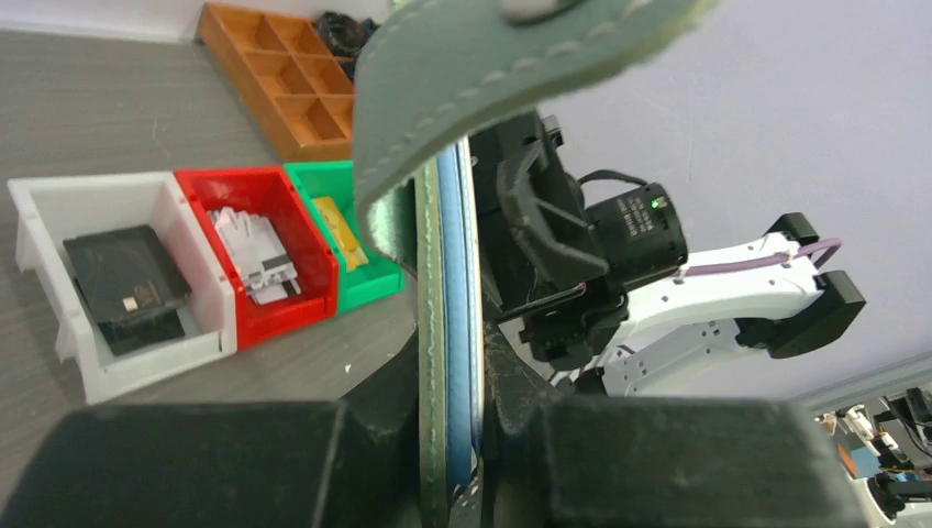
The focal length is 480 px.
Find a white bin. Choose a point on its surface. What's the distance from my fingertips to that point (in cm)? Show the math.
Where the fingertips would meet: pixel (457, 324), depth ≈ 14.9 cm
White bin: pixel (73, 206), depth ≈ 40.1 cm
Forward = object depth - fingertip depth = 40.1 - 14.9 = 25.2 cm
Right of the fingertips ≈ -33.2 cm
Down from the fingertips ≈ -7.0 cm
Distance = √(forward² + right² + down²) = √(25.2² + (-33.2)² + (-7.0)²) = 42.3 cm
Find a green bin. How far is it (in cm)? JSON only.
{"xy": [374, 281], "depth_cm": 58.6}
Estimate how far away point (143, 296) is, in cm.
42.4
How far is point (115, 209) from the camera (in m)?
0.433
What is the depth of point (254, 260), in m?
0.519
